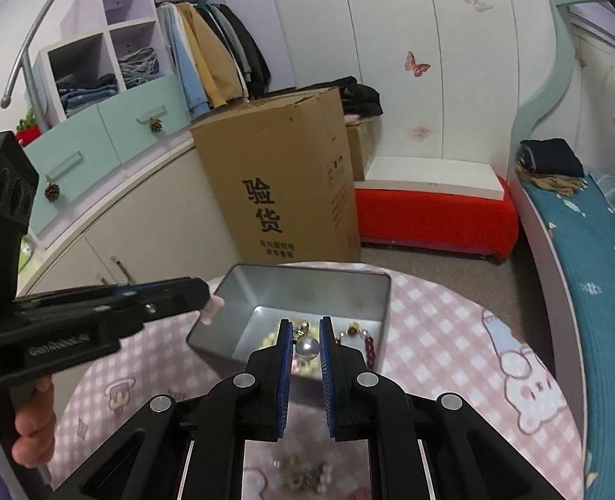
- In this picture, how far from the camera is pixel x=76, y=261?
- About 52.8 cm.
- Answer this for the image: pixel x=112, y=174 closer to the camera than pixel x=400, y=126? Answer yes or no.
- Yes.
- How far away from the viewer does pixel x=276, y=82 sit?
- About 120.9 cm.
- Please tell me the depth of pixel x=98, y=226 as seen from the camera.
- About 58.7 cm.
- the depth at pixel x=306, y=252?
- About 100.2 cm.
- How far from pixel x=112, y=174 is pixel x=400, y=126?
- About 128.8 cm.
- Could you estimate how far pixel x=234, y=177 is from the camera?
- About 88.6 cm.
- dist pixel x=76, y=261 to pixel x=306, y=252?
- About 77.7 cm.
